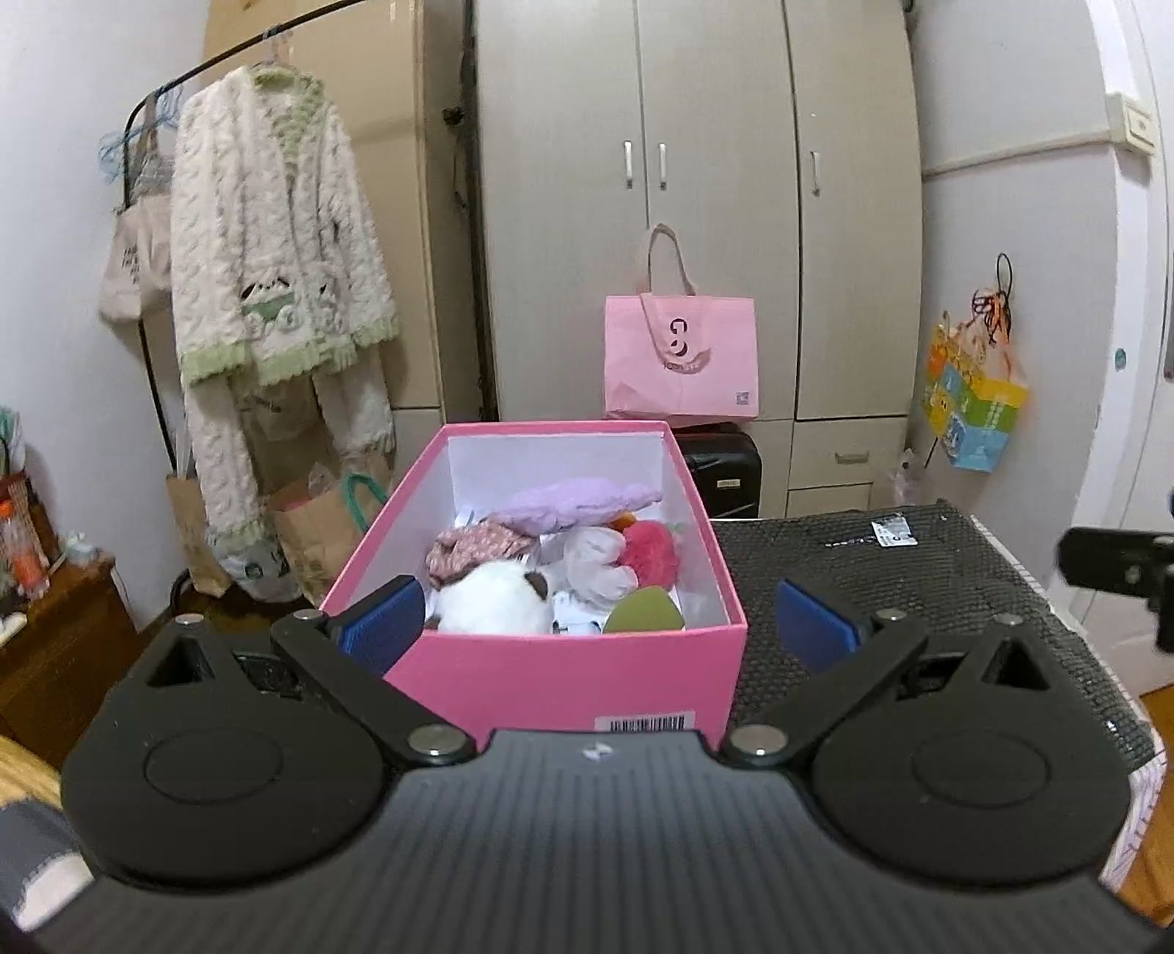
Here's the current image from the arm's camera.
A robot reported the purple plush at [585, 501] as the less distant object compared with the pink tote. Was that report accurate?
Yes.
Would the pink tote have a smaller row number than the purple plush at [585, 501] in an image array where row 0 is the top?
Yes.
